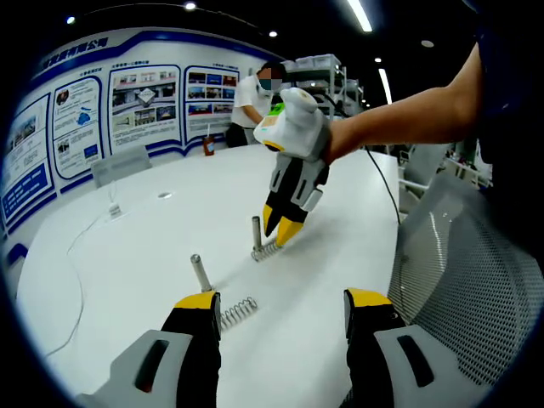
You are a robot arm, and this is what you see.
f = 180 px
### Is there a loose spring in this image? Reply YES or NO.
YES.

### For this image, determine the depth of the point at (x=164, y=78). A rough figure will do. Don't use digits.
One thousand four hundred three millimetres.

